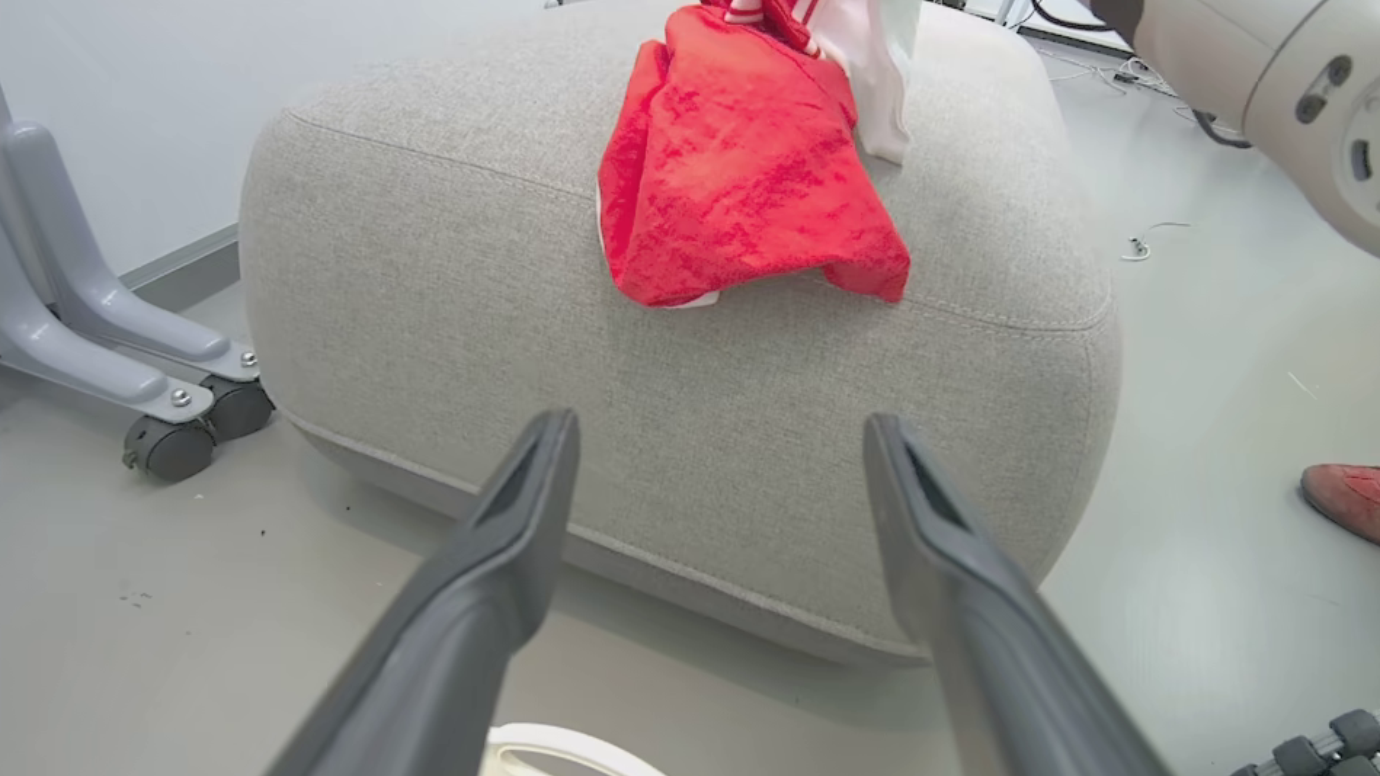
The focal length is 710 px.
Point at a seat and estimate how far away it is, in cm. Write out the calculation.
Position in the image: (423, 230)
Opposite edges: (241, 272), (1122, 356)
Apparent size = √((1122 − 241)² + (356 − 272)²) = 885 px
True size ≈ 52.6 cm
Distance from the camera = focal length × true size / apparent size = 710 × 52.6 / 885 = 42.2 cm
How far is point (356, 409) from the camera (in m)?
0.47
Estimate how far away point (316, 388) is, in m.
0.48
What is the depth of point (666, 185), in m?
0.32
